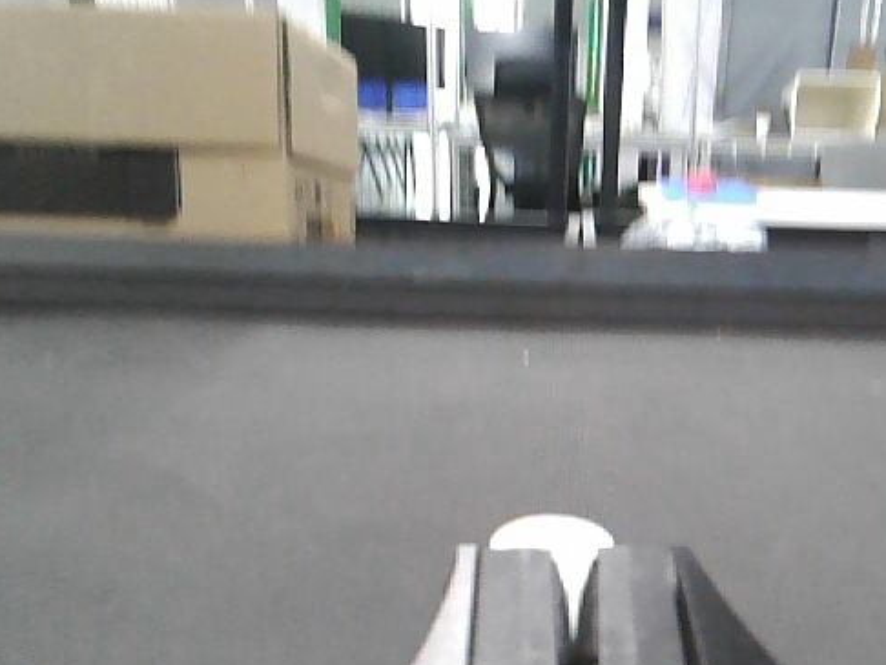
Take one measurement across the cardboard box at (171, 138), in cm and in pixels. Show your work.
Actual size ≈ 21.8 cm
Edge pixels: (168, 235), (176, 13)
Apparent size = √((176 - 168)² + (235 - 13)²) = 222 px
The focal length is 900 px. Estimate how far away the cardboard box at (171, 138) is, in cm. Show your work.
Depth = focal length × actual size / apparent size = 900 × 21.8 / 222 = 88.4 cm
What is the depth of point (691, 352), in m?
0.848
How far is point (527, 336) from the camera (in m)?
0.889
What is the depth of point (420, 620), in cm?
42.4
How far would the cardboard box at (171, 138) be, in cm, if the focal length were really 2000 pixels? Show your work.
Depth = focal length × actual size / apparent size = 2000 × 21.8 / 222 = 196.4 cm
